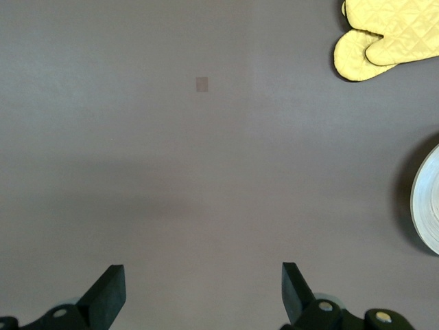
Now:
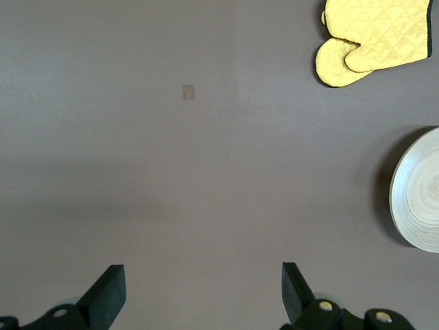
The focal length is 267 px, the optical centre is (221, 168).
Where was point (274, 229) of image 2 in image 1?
[285, 227]
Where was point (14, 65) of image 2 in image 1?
[41, 57]
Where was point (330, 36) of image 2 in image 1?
[351, 28]
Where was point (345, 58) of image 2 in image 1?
[366, 51]
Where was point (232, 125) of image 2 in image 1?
[245, 118]
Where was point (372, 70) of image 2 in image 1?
[396, 63]
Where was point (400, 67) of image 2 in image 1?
[428, 61]
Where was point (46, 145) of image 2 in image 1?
[67, 132]
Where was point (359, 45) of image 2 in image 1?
[382, 37]
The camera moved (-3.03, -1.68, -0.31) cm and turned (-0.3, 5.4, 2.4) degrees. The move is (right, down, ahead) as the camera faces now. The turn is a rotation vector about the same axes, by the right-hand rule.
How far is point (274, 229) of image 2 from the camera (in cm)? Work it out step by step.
In image 1: (285, 227)
Lens distortion: small
With the camera's turn undone = (285, 227) rotated by (0.3, -5.4, -2.4) degrees = (261, 222)
Shift in x = 261 - 274 = -13 px
Pixels from centre = 261 - 221 = 40 px
Depth = (focal length * move right - pixels from centre * move ahead) / shift = (267 * (-3.03) - 40 * (-0.31)) / (-13) = (-809.01 - (-12.4)) / (-13) = -796.61 / (-13) = 61.3 cm
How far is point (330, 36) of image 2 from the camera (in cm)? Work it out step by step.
In image 1: (351, 28)
Lens distortion: small
With the camera's turn undone = (351, 28) rotated by (0.3, -5.4, -2.4) degrees = (316, 27)
Shift in x = 316 - 330 = -14 px
Pixels from centre = 316 - 221 = 95 px
Depth = (focal length * move right - pixels from centre * move ahead) / shift = (267 * (-3.03) - 95 * (-0.31)) / (-14) = (-809.01 - (-29.45)) / (-14) = -779.56 / (-14) = 55.7 cm
